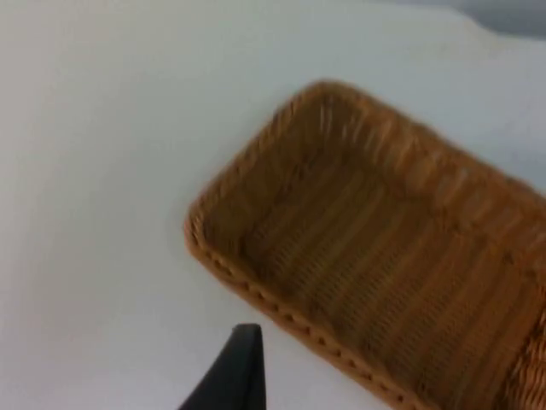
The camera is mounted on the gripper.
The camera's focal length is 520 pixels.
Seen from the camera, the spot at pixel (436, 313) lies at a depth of 43.1 cm.
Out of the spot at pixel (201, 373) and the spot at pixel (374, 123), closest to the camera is the spot at pixel (201, 373).
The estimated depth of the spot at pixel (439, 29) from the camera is 58.6 cm.
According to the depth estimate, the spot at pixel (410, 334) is 42.2 cm from the camera.
